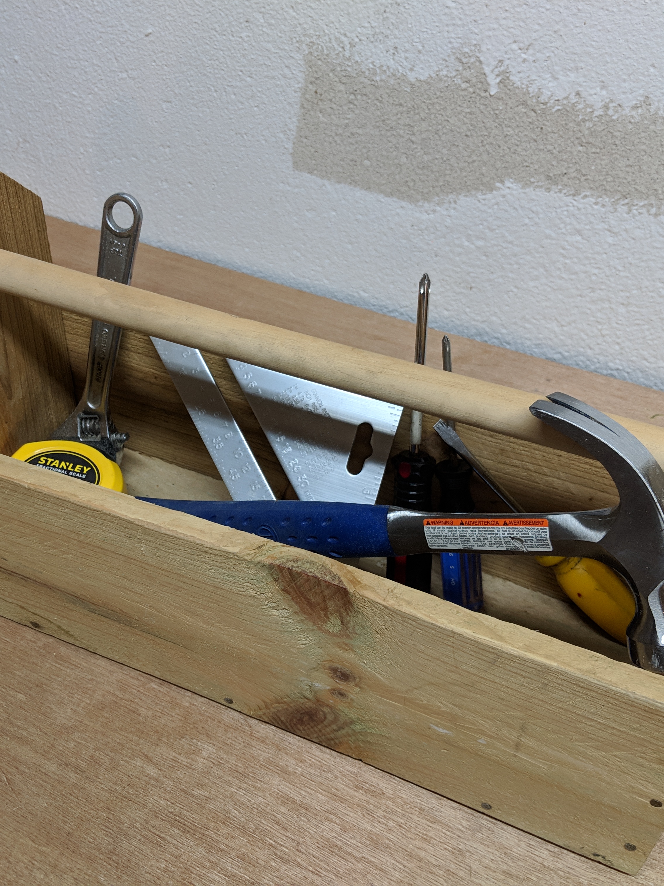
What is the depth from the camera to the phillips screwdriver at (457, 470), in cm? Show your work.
Edges: (446, 336), (464, 606)
Physical span across the line of sight ≈ 15.8 cm
Span in pixels = √((464 - 446)² + (606 - 336)²) = 271 px
Focal length ≈ 920 px
Depth = focal length × physical span / span in pixels = 920 × 15.8 / 271 = 53.6 cm
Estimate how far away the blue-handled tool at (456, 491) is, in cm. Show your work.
Edges: (449, 340), (461, 606)
Physical span across the line of sight ≈ 15.7 cm
Span in pixels = √((461 - 449)² + (606 - 340)²) = 266 px
Depth = focal length × physical span / span in pixels = 920 × 15.7 / 266 = 54.3 cm
